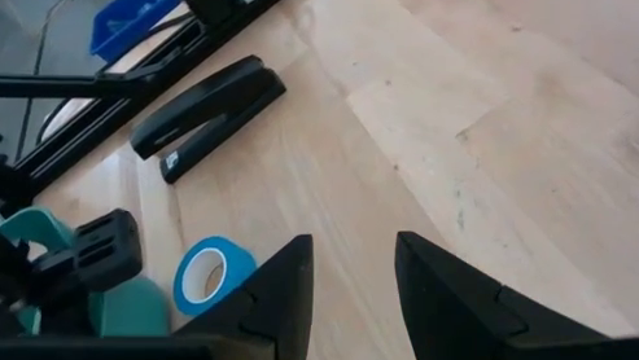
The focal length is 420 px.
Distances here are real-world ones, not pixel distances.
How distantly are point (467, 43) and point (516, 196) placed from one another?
0.459 feet

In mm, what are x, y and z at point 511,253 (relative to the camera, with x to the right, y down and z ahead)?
(109, 42, 240)

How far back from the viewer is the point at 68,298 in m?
0.25

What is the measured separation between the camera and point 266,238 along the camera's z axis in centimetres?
33.2

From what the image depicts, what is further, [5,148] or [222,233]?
[5,148]

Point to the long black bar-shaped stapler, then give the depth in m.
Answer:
(208, 113), 0.394 m

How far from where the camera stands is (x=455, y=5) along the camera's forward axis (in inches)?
14.08

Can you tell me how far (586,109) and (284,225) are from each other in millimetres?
220

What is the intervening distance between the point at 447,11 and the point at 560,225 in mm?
212

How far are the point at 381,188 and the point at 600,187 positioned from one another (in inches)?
5.18

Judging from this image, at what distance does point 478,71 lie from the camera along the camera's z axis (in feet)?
1.02

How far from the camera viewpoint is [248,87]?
0.40 m

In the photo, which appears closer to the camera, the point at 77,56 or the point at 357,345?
the point at 357,345

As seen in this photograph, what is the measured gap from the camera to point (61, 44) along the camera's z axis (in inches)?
131.15

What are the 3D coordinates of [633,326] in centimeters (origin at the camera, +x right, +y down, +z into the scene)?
(14.8, 6.9, 19.8)

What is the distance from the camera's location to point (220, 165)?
40.4 centimetres

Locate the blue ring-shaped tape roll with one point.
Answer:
(211, 275)

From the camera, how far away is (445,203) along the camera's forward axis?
274mm

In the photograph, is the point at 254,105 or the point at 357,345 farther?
the point at 254,105
